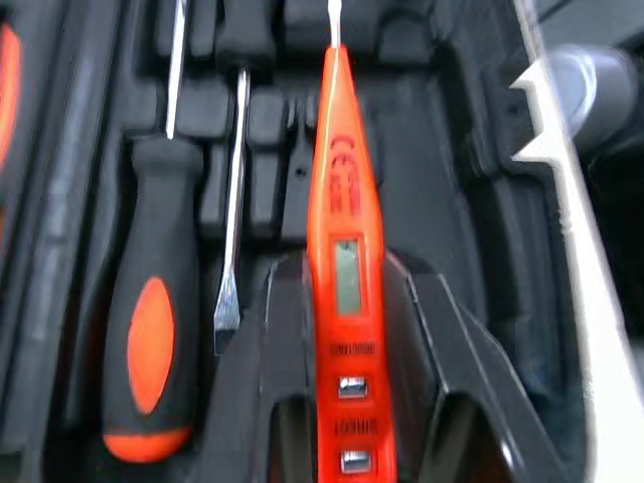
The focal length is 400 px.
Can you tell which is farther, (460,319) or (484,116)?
(484,116)

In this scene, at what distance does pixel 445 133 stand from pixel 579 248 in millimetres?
60

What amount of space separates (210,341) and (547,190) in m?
0.110

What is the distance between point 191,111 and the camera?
0.124m

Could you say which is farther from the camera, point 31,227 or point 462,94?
point 462,94

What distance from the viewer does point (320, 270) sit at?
8.8 cm

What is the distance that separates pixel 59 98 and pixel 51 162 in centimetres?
2.1

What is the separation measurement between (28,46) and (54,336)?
90mm

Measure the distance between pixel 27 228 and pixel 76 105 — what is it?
4.0 cm

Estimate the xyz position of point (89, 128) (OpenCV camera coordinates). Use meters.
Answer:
(-0.070, -0.034, 0.118)

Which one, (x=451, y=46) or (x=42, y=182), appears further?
(x=451, y=46)

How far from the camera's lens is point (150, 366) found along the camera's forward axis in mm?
102

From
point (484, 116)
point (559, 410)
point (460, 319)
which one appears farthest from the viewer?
point (484, 116)

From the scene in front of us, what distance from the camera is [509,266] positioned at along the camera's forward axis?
0.118m

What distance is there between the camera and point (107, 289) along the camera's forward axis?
108 mm

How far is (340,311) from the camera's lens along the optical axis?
8.6 centimetres

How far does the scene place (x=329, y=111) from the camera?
3.90 inches

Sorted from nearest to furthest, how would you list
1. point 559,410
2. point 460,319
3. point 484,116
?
1. point 460,319
2. point 559,410
3. point 484,116

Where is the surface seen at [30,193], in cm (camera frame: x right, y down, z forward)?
(-8.2, -1.3, 11.1)

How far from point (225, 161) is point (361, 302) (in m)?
0.064

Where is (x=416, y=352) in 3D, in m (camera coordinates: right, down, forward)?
(0.015, 0.018, 0.063)

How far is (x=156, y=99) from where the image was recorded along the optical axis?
124mm

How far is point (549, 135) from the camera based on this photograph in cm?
13.3
